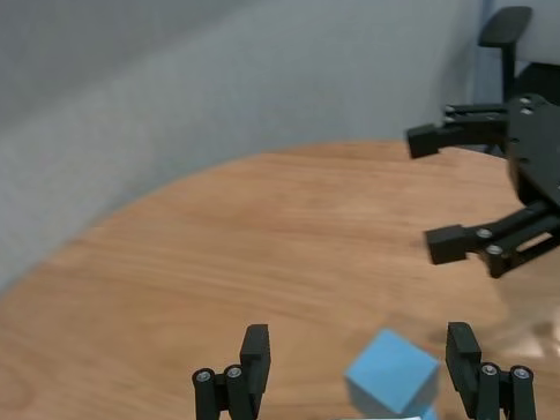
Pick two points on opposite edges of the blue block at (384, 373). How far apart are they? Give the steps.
Physical span ≈ 4.0 cm
Opposite edges: (360, 354), (427, 409)
Span in the image = √((427 - 360)² + (409 - 354)²) = 87 px
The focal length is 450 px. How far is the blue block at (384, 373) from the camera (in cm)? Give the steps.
Distance = focal length × physical span / span in the image = 450 × 4.0 / 87 = 20.7 cm
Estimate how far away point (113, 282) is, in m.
0.38
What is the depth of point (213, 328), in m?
0.33
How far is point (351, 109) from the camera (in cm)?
80.2
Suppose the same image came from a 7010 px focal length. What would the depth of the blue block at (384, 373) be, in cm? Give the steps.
Distance = focal length × physical span / span in the image = 7010 × 4.0 / 87 = 322.3 cm
